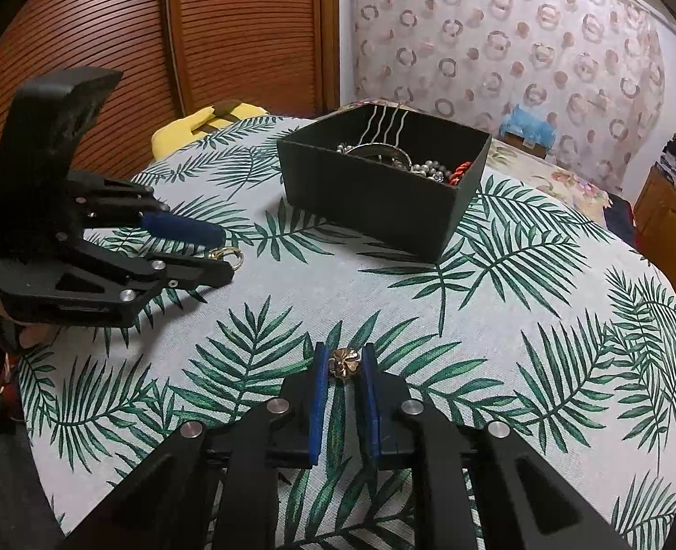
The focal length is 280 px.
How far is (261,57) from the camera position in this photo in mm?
825

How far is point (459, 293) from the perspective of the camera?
15.6 cm

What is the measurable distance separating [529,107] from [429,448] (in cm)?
212.4

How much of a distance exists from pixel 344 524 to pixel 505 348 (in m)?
0.118

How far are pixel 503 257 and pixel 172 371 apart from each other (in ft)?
0.727

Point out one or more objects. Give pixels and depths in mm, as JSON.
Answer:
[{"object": "desk", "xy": [505, 321], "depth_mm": 141}]

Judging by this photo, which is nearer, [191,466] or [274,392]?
[191,466]

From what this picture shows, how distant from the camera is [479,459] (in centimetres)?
5.9

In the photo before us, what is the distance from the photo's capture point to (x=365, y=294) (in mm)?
158

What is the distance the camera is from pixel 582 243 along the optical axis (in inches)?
7.25

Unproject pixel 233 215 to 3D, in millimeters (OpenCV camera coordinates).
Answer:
(-86, -49, 218)

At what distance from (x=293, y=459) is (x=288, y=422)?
0.48 inches

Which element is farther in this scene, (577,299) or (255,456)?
(577,299)

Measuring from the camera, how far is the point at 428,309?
0.493 ft

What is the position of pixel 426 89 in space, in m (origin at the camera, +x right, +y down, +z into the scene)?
(0.637, -1.359, 1.664)

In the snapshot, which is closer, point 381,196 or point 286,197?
point 381,196

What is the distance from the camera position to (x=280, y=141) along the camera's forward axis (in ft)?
0.581

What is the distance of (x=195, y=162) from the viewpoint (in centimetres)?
30.8
